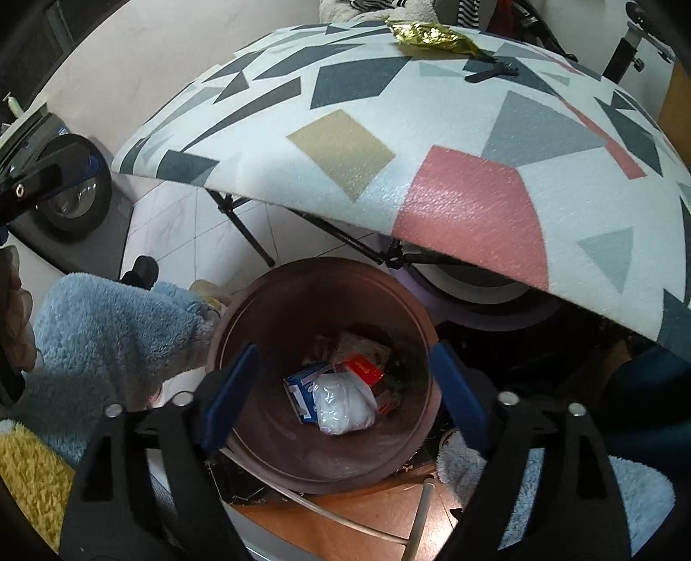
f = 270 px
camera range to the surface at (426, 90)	18.0 cm
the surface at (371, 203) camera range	13.7 cm
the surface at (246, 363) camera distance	10.0 cm
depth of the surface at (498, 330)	38.1 cm
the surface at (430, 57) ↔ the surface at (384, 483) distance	73.7 cm
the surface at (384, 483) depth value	44.0 cm
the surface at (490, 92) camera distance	16.9 cm
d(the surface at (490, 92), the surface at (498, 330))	35.2 cm
